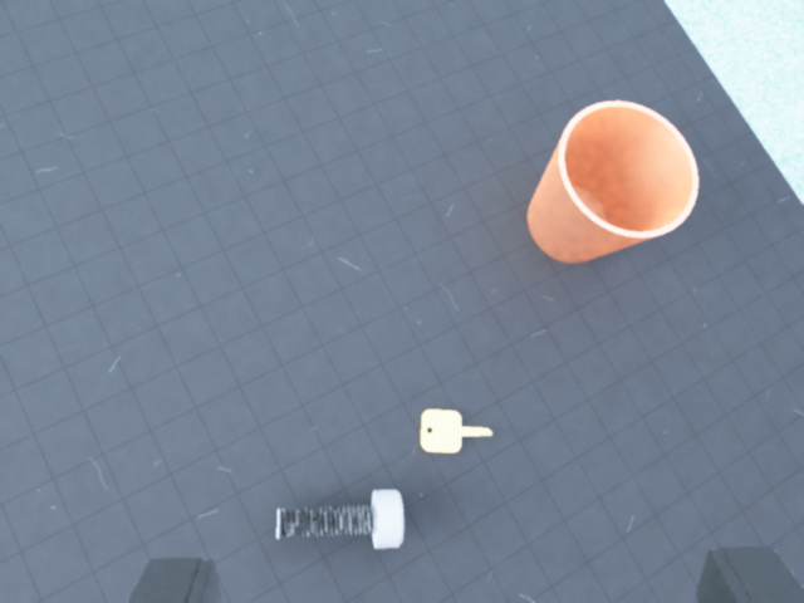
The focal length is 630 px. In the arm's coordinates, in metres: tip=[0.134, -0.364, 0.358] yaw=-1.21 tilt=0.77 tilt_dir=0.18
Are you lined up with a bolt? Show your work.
Bolt: pixel (352, 520)
Where the gripper would land if lowered vertically: (343, 507)
Gap right in the picture ~ 0.003 m
Gap up in the picture ~ -0.006 m
Picture right, in the arm's axes = (cos(yaw), sin(yaw)) = (cos(-1.21), sin(-1.21)) = (0.353, -0.936)
Picture up, in the arm's axes = (-sin(yaw), cos(yaw)) = (0.936, 0.353)
Move = gap right * picture right + gap up * picture up = 0.003 * (0.353, -0.936) + (-0.006) * (0.936, 0.353) = (-0.005, -0.005) m
Goal = tip + move = (0.134, -0.364) + (-0.005, -0.005) = (0.129, -0.369) m
Distance to move = sqrt((-0.005)**2 + (-0.005)**2) = 0.007 m
Lined up (within 0.02 m)? 0.007 < 0.02, so yes
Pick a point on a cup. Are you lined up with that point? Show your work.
Cup: pixel (612, 182)
Where the gripper would land if lowered vertically: (343, 507)
Gap right in the picture ~ 0.176 m
Gap up in the picture ~ 0.204 m
Picture right, in the arm's axes = (cos(yaw), sin(yaw)) = (cos(-1.21), sin(-1.21)) = (0.353, -0.936)
Picture up, in the arm's axes = (-sin(yaw), cos(yaw)) = (0.936, 0.353)
Move = gap right * picture right + gap up * picture up = 0.176 * (0.353, -0.936) + 0.204 * (0.936, 0.353) = (0.253, -0.093) m
Goal = tip + move = (0.134, -0.364) + (0.253, -0.093) = (0.387, -0.457) m
Distance to move = sqrt(0.253**2 + (-0.093)**2) = 0.270 m
Lined up (within 0.02 m)? 0.270 >= 0.02, so no
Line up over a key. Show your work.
Key: pixel (445, 431)
Where the gripper would land if lowered vertically: (343, 507)
Gap right in the picture ~ 0.061 m
Gap up in the picture ~ 0.042 m
Picture right, in the arm's axes = (cos(yaw), sin(yaw)) = (cos(-1.21), sin(-1.21)) = (0.353, -0.936)
Picture up, in the arm's axes = (-sin(yaw), cos(yaw)) = (0.936, 0.353)
Move = gap right * picture right + gap up * picture up = 0.061 * (0.353, -0.936) + 0.042 * (0.936, 0.353) = (0.061, -0.042) m
Goal = tip + move = (0.134, -0.364) + (0.061, -0.042) = (0.195, -0.406) m
Distance to move = sqrt(0.061**2 + (-0.042)**2) = 0.074 m
Already lined up (within 0.02 m)? 0.074 >= 0.02, so no
